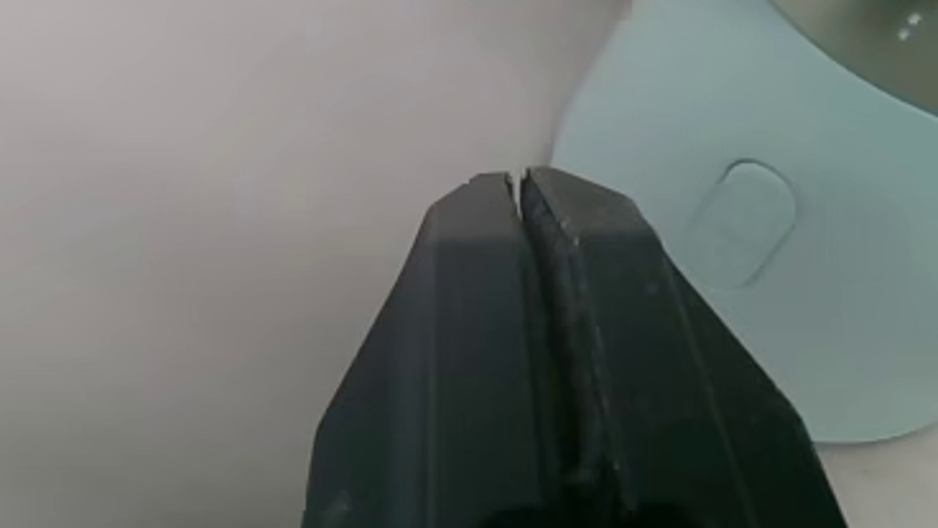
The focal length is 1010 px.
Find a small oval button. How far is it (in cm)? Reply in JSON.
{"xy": [755, 225], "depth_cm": 13.2}
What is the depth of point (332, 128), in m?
0.172
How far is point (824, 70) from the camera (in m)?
0.118
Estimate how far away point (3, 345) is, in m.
0.138
